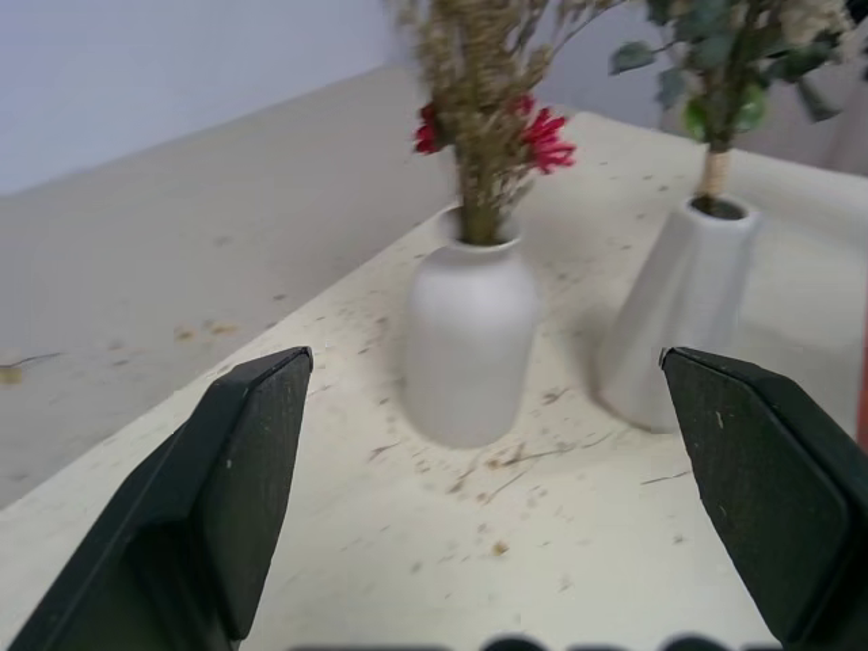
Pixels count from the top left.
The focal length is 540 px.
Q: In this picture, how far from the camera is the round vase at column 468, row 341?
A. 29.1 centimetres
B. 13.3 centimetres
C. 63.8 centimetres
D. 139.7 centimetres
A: A
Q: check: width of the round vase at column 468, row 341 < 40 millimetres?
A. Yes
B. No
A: B
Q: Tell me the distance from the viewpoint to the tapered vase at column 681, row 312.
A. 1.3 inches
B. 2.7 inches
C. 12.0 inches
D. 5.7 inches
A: C
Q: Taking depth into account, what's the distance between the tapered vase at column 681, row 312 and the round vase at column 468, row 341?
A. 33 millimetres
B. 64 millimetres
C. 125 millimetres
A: C
